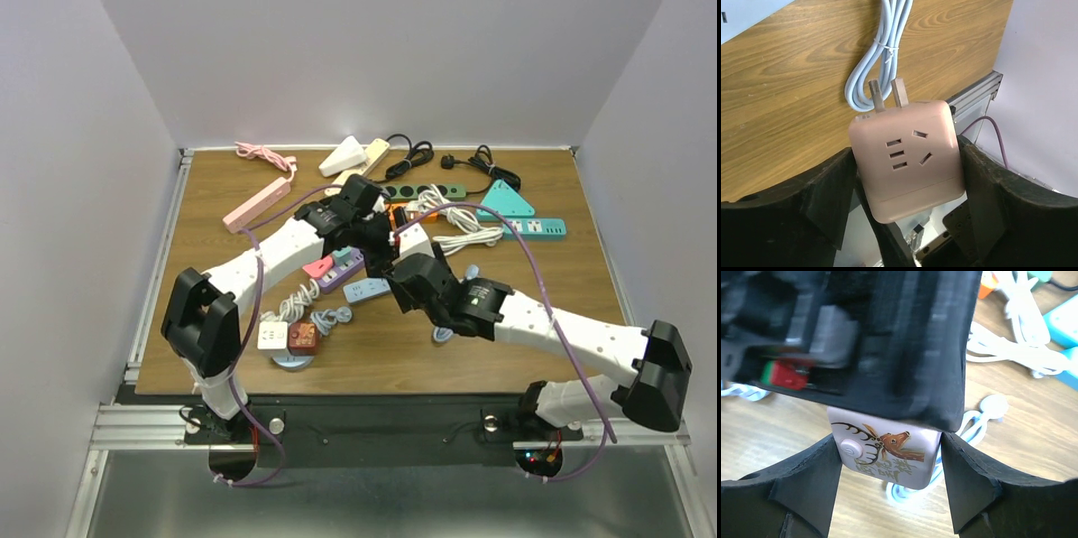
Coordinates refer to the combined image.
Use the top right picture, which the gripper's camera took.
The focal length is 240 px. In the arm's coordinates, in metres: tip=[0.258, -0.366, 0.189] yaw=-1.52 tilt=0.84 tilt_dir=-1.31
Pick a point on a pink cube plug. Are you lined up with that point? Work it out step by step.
Pink cube plug: at (905, 159)
Spot straight below the gripper: (909, 149)
Error right in the picture ~ -0.014 m
Error up in the picture ~ 0.013 m (measured parallel to the ground, though from here the point appears below the landing spot)
Picture right, in the arm's axes = (cos(yaw), sin(yaw)) = (cos(-1.52), sin(-1.52)) = (0.051, -0.999)
Picture up, in the arm's axes = (-sin(yaw), cos(yaw)) = (0.999, 0.051)
Move = error right * picture right + error up * picture up = -0.014 * (0.051, -0.999) + 0.013 * (0.999, 0.051) = (0.012, 0.015) m
Target = tip + move = (0.258, -0.366) + (0.012, 0.015) = (0.270, -0.351) m
Length of the move = sqrt(0.012**2 + 0.015**2) = 0.019 m
Lined up (within 0.02 m)? 0.019 < 0.02, so yes
